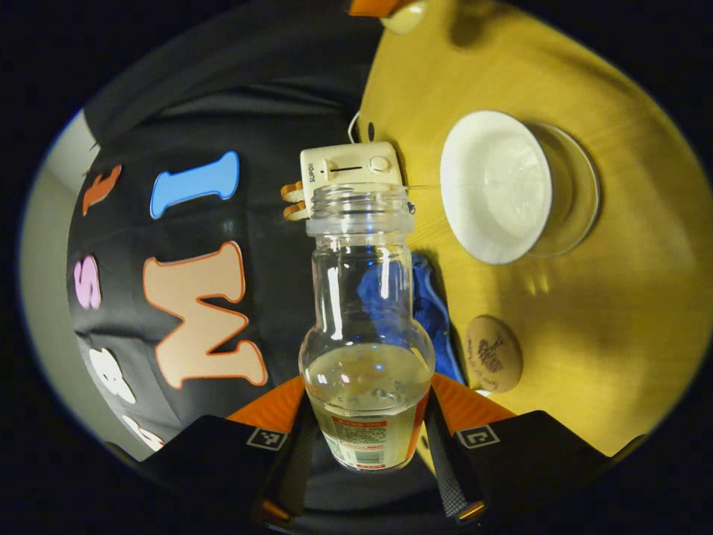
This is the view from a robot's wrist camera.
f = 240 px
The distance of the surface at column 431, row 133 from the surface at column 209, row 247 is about 50.0 centimeters.
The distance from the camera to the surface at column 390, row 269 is 8.1 centimeters.
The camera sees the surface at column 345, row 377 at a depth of 7.9 centimeters.
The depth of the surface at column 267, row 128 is 50.0 centimeters.
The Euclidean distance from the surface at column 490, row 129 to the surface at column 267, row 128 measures 59.2 centimeters.
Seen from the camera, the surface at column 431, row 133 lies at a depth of 23.6 centimeters.
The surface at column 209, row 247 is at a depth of 46.7 centimeters.
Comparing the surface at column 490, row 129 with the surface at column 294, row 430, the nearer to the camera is the surface at column 294, row 430.
